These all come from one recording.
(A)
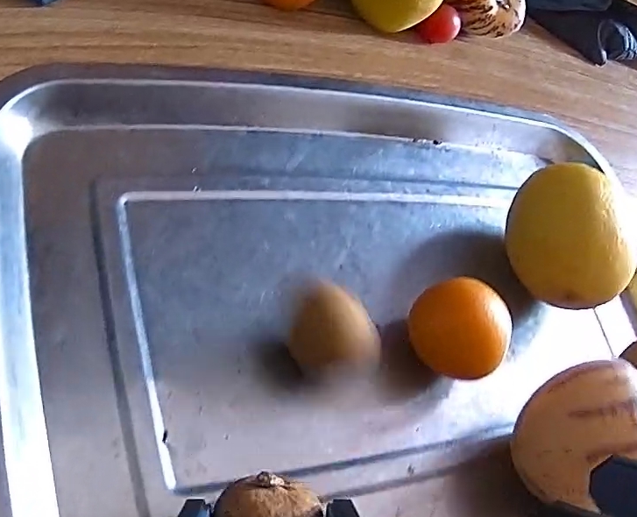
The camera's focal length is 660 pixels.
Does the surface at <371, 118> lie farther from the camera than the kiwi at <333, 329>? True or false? True
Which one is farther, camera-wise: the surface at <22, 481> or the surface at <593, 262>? surface at <593, 262>
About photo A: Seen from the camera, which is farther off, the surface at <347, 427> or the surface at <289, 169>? surface at <289, 169>
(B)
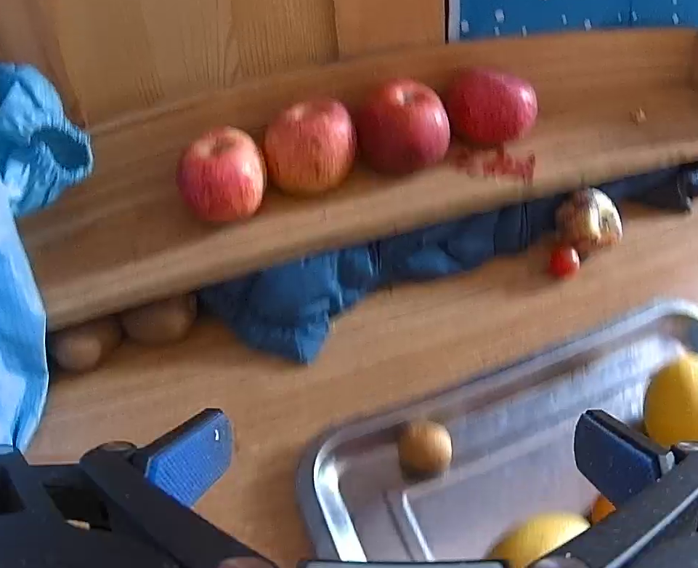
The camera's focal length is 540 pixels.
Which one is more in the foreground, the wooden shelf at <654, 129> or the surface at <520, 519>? surface at <520, 519>
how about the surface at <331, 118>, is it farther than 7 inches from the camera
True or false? True
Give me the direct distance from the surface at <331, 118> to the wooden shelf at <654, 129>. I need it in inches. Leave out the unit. 11.4
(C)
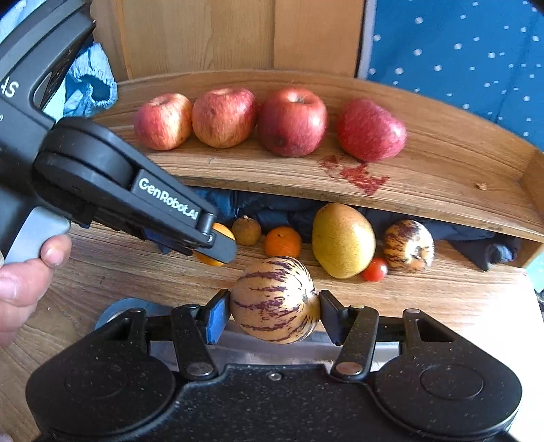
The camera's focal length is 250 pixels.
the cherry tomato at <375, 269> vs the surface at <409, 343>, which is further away cherry tomato at <375, 269>
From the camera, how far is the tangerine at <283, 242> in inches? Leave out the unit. 8.9
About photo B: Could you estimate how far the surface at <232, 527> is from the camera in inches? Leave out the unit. 11.0
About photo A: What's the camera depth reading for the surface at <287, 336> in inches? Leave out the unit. 8.2
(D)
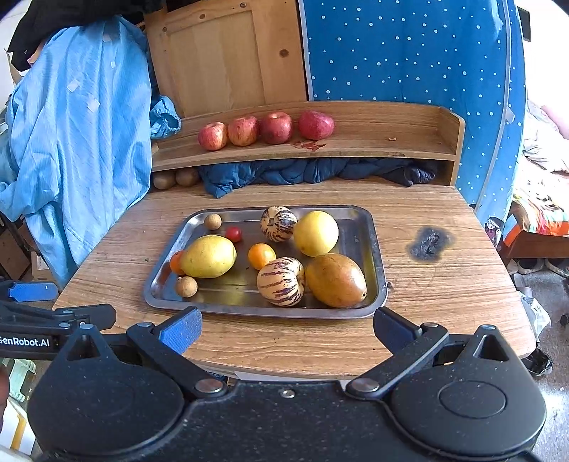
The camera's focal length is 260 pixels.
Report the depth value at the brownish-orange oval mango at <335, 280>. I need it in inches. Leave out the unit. 10.1
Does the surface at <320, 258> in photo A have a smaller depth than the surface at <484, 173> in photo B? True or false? True
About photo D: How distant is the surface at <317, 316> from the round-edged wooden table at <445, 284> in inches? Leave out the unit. 6.5
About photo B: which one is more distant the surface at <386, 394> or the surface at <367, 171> surface at <367, 171>
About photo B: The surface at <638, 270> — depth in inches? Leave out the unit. 15.2
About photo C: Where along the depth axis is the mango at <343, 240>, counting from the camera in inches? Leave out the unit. 7.5
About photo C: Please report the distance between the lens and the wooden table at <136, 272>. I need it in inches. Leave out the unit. 8.9
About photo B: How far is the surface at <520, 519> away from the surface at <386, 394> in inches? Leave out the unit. 4.6
